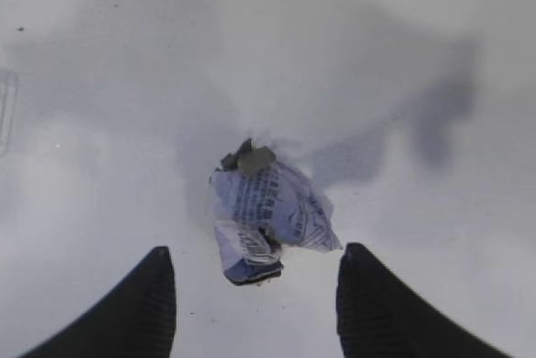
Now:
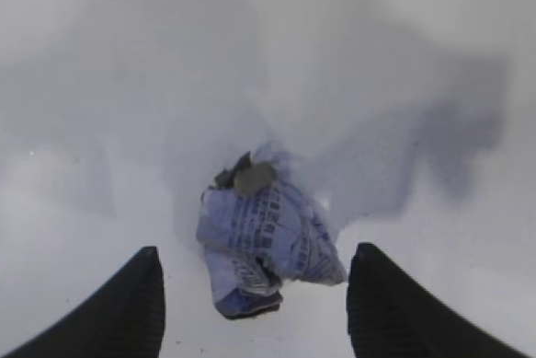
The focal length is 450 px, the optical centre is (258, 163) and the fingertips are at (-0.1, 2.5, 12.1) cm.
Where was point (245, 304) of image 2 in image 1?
[251, 271]
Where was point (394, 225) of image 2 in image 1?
[374, 190]
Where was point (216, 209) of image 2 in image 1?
[223, 188]
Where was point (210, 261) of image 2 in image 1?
[219, 234]
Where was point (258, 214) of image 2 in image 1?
[259, 191]
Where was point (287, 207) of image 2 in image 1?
[285, 185]
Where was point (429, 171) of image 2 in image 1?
[409, 144]
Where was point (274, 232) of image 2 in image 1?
[274, 205]
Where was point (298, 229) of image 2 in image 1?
[295, 203]
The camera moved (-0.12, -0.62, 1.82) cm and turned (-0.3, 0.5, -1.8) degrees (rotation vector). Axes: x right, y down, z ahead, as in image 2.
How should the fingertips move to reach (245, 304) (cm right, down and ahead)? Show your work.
Same point in image 1: (251, 271)
Lens distortion: small
Without the rotation = (251, 271) rotated by (0.3, -0.5, 1.8) degrees = (244, 268)
Parallax in y = 268 - 304 = -36 px
Pixels from centre = 268 - 163 = 105 px
Depth = (focal length · move down - pixels from centre · move ahead) / parallax = (450 · (-0.62) - 105 · 1.82) / (-36) = (-279 - 191.1) / (-36) = -470.1 / (-36) = 13.1 cm
Right of the camera = (x - centre x) · depth / focal length = (245 - 258) · 13.1 / 450 = -0.4 cm
Down from the camera = (y - centre y) · depth / focal length = (304 - 163) · 13.1 / 450 = 4.1 cm
Offset = (right, down, depth) - fingertips = (-0.4, 4.1, 13.1) - (-0.1, 2.5, 12.1) = (-0.3, 1.6, 1.0) cm
Between the fingers? no
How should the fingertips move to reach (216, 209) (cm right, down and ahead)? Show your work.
Same point in image 1: (223, 188)
Lens distortion: small
Without the rotation = (223, 188) rotated by (0.3, -0.5, 1.8) degrees = (218, 184)
Parallax in y = 184 - 209 = -25 px
Pixels from centre = 184 - 163 = 21 px
Depth = (focal length · move down - pixels from centre · move ahead) / parallax = (450 · (-0.62) - 21 · 1.82) / (-25) = (-279 - 38.22) / (-25) = -317.22 / (-25) = 12.7 cm
Right of the camera = (x - centre x) · depth / focal length = (216 - 258) · 12.7 / 450 = -1.2 cm
Down from the camera = (y - centre y) · depth / focal length = (209 - 163) · 12.7 / 450 = 1.3 cm
Offset = (right, down, depth) - fingertips = (-1.2, 1.3, 12.7) - (-0.1, 2.5, 12.1) = (-1.1, -1.2, 0.6) cm
Between the fingers? maybe
